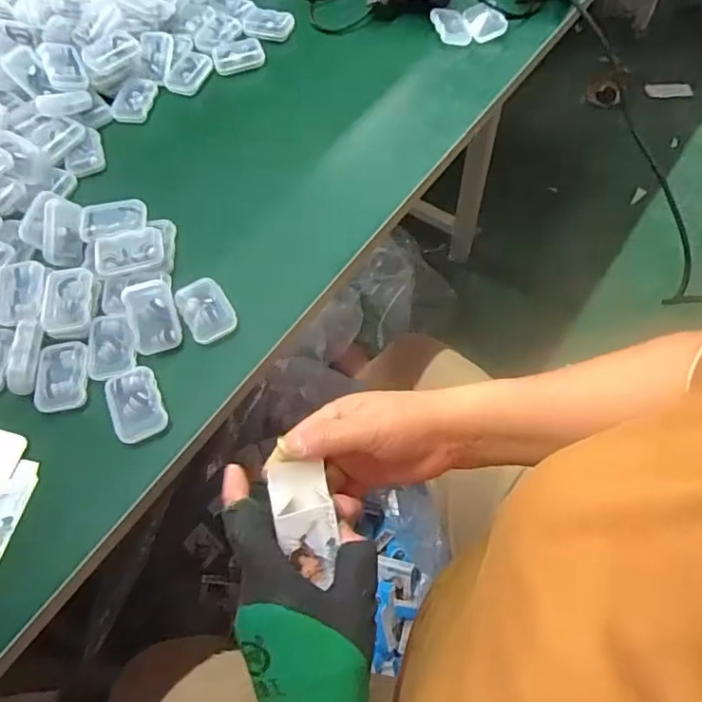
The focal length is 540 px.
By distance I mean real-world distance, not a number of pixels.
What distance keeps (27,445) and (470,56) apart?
57.4 cm

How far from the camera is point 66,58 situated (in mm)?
549

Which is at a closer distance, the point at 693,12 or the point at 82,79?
the point at 82,79

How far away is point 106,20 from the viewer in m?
0.557

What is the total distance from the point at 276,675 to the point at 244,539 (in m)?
0.080

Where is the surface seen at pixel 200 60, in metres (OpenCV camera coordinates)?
(-0.164, -0.317, 0.588)

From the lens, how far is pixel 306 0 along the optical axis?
64.0cm

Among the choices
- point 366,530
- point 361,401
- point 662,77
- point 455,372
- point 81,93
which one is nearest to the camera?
point 361,401

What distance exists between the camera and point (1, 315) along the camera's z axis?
428mm

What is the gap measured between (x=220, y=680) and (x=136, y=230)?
17.05 inches

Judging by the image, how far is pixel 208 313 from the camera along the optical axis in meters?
0.432

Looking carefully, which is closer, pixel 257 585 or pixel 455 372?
pixel 257 585

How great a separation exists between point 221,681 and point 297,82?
637 mm

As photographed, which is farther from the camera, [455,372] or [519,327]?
[519,327]

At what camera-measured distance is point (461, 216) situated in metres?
1.281

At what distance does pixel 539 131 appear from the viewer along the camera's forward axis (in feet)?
4.735

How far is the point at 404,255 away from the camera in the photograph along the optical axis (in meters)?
1.255

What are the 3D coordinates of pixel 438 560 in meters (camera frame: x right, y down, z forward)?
(0.124, 0.297, 0.761)

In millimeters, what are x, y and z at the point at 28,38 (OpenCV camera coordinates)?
(-335, -324, 559)

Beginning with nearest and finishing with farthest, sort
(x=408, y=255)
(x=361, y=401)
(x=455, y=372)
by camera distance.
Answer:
(x=361, y=401) → (x=455, y=372) → (x=408, y=255)

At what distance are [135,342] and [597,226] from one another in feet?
4.123

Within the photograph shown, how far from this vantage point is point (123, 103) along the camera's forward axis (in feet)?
1.840

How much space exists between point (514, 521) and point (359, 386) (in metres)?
0.598
